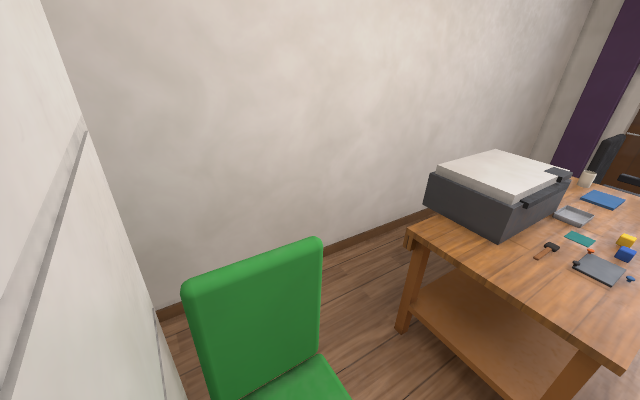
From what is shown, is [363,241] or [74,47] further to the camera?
[363,241]

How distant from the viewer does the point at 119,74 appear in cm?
115.4

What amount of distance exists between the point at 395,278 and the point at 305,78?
1.559 metres

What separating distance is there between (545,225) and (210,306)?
1.654 metres

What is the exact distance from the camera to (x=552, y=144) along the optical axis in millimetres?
3561

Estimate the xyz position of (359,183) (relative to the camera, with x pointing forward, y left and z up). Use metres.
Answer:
(2.217, -0.313, 0.131)

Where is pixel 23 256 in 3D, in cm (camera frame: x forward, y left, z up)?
(18.2, 19.3, -3.7)

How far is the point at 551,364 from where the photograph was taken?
4.315 ft

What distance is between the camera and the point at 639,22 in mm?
2702

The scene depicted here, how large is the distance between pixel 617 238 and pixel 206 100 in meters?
2.141

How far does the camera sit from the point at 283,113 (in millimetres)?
1617

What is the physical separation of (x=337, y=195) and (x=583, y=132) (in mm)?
3201

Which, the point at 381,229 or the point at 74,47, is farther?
the point at 381,229

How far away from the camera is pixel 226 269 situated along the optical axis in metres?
0.700

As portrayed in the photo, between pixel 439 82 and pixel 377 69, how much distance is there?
0.687 meters

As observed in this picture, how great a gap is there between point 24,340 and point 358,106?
192.1cm

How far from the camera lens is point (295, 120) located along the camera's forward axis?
5.505 feet

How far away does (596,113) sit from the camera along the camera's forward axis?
3.104m

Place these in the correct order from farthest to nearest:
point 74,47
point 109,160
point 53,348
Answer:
point 109,160, point 74,47, point 53,348

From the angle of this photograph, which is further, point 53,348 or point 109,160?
point 109,160

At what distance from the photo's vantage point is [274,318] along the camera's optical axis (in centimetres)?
84.0

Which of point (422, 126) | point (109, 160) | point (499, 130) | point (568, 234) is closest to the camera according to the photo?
point (109, 160)

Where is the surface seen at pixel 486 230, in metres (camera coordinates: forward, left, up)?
(1.330, -0.793, -0.145)
